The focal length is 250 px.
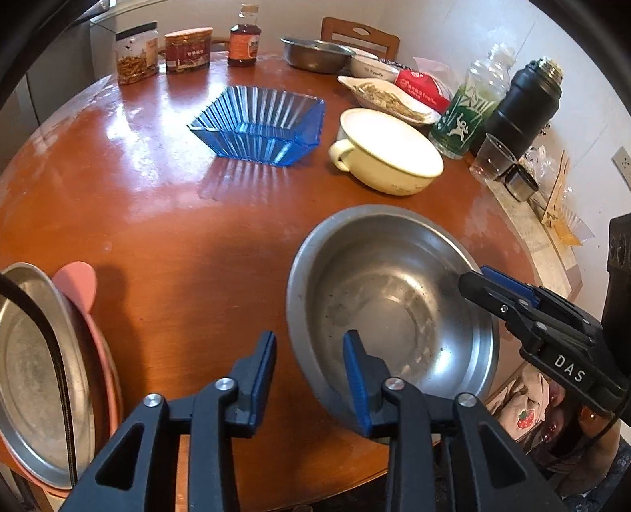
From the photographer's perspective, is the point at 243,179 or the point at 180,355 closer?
the point at 180,355

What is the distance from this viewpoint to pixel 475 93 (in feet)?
0.78

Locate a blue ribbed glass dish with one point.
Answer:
(262, 127)

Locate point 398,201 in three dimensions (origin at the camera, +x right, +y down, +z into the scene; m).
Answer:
(0.084, -0.056, 0.236)

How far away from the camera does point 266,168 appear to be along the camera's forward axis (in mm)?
216

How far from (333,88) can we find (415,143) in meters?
0.26

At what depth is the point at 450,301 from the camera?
0.529ft

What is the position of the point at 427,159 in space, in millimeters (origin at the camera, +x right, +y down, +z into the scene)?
(110, -97, 212)

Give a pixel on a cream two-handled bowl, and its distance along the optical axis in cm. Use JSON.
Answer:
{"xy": [391, 155], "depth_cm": 19.5}

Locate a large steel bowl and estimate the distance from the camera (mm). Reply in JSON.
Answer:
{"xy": [394, 299], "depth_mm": 168}

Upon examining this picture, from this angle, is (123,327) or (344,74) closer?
(123,327)

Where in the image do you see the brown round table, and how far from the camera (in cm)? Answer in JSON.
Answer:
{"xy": [154, 234], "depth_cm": 15.6}

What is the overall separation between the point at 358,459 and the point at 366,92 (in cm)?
49.3

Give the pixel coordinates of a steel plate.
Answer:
[30, 355]

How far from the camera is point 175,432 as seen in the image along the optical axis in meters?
0.06

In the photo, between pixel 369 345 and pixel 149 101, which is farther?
pixel 149 101

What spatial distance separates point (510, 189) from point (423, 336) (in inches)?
16.38

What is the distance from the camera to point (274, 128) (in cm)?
25.5

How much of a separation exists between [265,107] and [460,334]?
0.29m

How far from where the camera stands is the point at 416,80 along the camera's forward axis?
362mm

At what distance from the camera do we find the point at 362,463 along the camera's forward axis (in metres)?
0.11

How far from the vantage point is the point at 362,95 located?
0.31m
